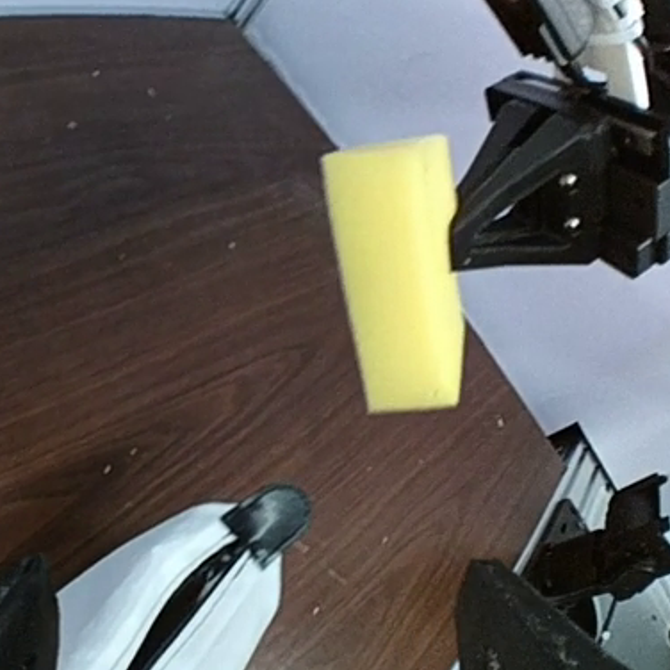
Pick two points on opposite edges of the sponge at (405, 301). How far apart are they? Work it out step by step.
True size ≈ 8.3 cm
Edge pixels: (383, 145), (421, 408)
Size in the image = √((421 - 383)² + (408 - 145)²) = 266 px
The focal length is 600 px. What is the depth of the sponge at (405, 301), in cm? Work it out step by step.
Depth = focal length · true size / size in the image = 600 · 8.3 / 266 = 18.7 cm
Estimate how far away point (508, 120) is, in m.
0.229
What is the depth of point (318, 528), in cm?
39.6
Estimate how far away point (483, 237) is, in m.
0.231
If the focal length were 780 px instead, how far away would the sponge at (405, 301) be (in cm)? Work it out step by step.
Depth = focal length · true size / size in the image = 780 · 8.3 / 266 = 24.3 cm
